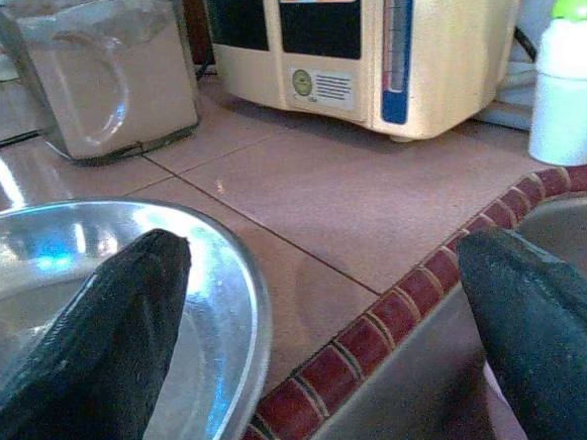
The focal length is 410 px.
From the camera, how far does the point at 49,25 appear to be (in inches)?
9.81

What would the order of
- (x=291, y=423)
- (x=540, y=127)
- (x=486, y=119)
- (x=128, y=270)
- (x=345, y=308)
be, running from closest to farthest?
(x=128, y=270)
(x=291, y=423)
(x=345, y=308)
(x=540, y=127)
(x=486, y=119)

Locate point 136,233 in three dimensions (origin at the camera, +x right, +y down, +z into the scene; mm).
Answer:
(-70, 6, 180)

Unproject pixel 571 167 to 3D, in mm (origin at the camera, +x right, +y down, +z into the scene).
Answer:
(168, -32, 243)

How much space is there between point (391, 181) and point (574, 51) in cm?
11.6

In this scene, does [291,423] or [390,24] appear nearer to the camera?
[291,423]

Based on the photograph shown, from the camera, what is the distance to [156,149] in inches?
12.76

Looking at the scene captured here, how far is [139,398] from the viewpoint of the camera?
0.231ft

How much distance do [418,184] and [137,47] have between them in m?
0.211

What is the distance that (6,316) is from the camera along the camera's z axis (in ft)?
0.570

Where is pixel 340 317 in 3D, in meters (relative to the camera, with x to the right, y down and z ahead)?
(0.019, 0.039, 0.163)

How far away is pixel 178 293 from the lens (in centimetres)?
9.0

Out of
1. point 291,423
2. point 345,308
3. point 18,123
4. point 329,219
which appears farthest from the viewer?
point 18,123

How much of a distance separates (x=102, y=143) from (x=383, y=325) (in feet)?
0.777

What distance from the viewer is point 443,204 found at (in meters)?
0.223

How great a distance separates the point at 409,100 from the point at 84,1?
0.688 feet

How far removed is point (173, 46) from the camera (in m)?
0.296

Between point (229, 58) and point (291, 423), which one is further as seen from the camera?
point (229, 58)

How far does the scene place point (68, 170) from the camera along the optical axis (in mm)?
310

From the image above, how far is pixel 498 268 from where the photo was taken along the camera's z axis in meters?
0.081

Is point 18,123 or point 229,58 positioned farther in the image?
point 18,123

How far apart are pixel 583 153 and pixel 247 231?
0.203 meters

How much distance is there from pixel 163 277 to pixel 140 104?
24.8cm
